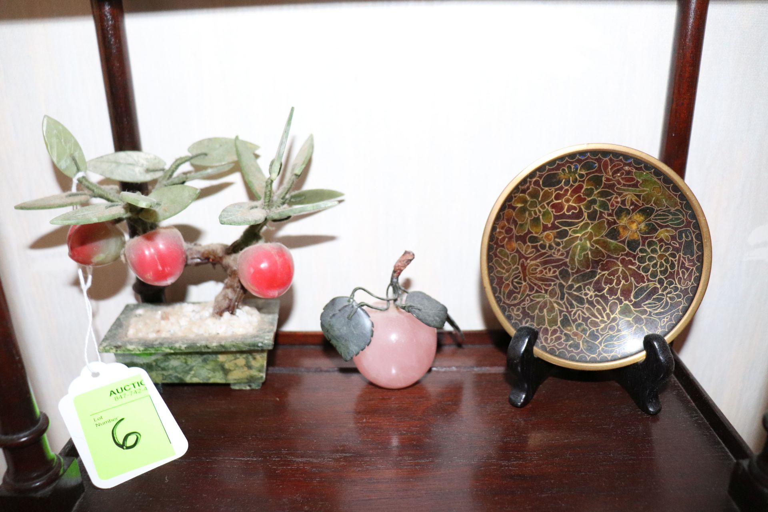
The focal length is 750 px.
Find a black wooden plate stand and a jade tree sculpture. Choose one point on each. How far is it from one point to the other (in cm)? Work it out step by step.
Black wooden plate stand: pixel (627, 376), depth ≈ 36.8 cm
Jade tree sculpture: pixel (174, 198), depth ≈ 33.9 cm
Offset across the image ≈ 23.0 cm
Depth offset = 36.8 - 33.9 = 2.9 cm
Total distance = √(offset across the image² + depth offset²) = √(23.0² + 2.9²) = 23.2 cm
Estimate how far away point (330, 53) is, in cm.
37.0
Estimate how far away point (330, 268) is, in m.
0.410
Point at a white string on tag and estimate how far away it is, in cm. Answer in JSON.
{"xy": [85, 290], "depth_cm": 35.1}
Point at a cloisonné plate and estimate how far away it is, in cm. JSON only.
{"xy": [596, 255], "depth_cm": 37.4}
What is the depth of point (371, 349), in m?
0.358
